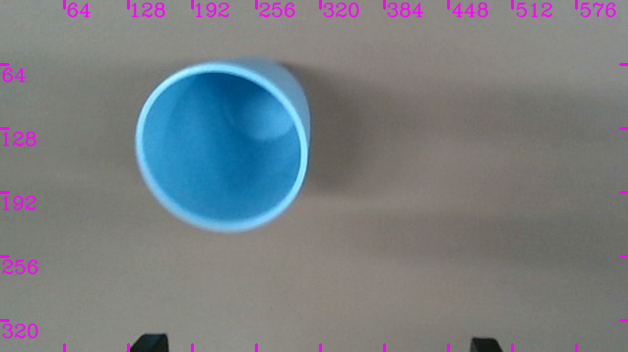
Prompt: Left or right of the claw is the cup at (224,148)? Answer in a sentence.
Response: To grasp the cup at (224,148), the jaws have to slide left.

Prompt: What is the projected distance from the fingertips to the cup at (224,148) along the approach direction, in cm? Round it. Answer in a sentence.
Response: For the fingertips to be even with the cup at (224,148), the arm must advance 16 cm.

